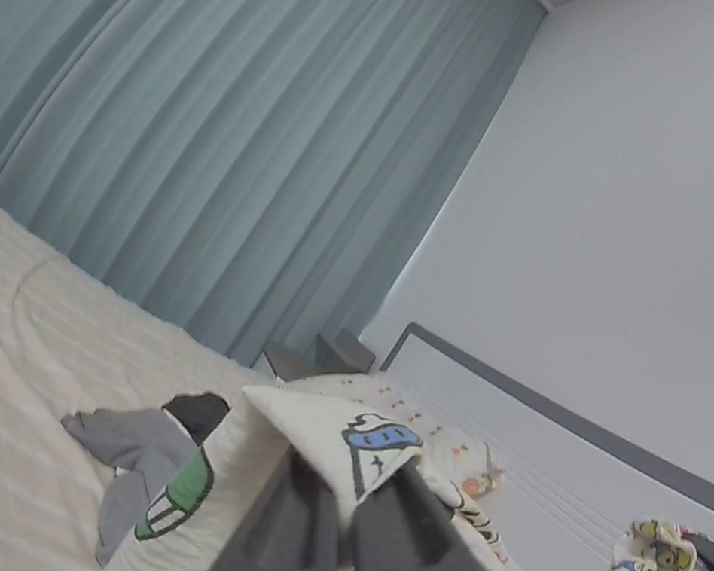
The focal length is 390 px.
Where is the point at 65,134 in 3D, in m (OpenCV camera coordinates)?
(-1.097, -0.523, 1.162)

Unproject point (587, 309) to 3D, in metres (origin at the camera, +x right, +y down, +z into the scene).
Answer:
(0.614, 0.083, 0.974)

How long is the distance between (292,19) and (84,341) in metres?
1.436

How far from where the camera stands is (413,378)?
1.364 m

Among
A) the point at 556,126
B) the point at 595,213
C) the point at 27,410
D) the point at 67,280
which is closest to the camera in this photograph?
the point at 27,410

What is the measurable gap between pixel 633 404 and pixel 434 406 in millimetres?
585

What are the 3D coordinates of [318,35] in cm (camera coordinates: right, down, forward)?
(-15.9, -105.9, 144.3)

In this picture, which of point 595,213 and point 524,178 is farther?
point 524,178

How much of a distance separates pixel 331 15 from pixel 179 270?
1275mm

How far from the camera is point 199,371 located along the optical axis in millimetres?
1065

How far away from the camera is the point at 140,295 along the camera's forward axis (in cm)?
142.5

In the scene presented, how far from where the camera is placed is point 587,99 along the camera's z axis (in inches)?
52.72

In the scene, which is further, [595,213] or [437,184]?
[437,184]

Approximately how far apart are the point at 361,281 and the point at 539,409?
1.059 metres

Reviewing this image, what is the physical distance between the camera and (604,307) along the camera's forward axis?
3.062 ft

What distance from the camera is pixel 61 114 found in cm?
113.2

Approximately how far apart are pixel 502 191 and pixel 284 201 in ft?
2.990

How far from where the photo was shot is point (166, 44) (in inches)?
48.04

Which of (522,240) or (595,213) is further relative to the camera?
(522,240)

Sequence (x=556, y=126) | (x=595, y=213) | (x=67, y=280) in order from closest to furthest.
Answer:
(x=67, y=280) → (x=595, y=213) → (x=556, y=126)

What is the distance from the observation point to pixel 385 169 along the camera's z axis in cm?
172.6

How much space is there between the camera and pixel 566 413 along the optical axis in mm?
860

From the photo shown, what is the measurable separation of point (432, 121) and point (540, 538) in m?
1.676
